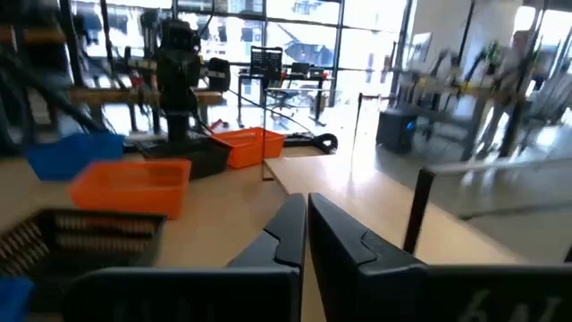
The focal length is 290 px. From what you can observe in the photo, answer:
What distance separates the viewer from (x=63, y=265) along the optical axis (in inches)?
13.10

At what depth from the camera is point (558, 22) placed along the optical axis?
240.7cm

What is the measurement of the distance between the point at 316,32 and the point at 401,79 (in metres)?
1.144

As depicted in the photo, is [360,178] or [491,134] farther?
[491,134]

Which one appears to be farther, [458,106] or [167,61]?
[458,106]

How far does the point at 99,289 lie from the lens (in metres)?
0.034

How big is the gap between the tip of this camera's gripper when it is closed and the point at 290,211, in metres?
0.024

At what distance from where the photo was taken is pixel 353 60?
3.382 meters

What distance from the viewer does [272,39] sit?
3284 millimetres

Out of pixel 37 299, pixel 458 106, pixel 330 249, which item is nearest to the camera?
pixel 330 249

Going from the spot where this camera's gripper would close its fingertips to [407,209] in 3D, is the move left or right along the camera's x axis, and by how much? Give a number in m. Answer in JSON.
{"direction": "right", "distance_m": 0.189}

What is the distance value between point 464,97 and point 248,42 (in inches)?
93.67

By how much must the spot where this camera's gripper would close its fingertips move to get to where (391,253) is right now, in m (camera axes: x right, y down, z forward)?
(0.013, 0.002, -0.045)

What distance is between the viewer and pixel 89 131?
0.718 metres

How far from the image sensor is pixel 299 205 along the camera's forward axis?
3.67 inches

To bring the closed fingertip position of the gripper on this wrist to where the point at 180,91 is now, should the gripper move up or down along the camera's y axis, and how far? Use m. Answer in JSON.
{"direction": "up", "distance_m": 0.174}

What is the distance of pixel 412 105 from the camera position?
3402 mm

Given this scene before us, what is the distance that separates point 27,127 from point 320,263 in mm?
870

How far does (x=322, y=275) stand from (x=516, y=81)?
11.086 feet

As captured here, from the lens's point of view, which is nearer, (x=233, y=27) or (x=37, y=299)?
(x=37, y=299)

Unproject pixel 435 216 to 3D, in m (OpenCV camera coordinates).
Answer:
(0.269, 0.097, 0.515)

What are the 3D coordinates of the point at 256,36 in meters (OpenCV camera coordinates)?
(-0.322, -1.408, 3.264)

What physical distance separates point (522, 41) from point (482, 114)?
68.4 centimetres

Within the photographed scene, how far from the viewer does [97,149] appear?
0.613 m

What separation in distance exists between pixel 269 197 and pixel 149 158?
0.248 metres

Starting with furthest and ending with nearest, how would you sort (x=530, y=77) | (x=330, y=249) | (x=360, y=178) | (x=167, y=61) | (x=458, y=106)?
(x=458, y=106)
(x=530, y=77)
(x=360, y=178)
(x=167, y=61)
(x=330, y=249)

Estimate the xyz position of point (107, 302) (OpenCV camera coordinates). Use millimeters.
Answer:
(-21, 17, 34)
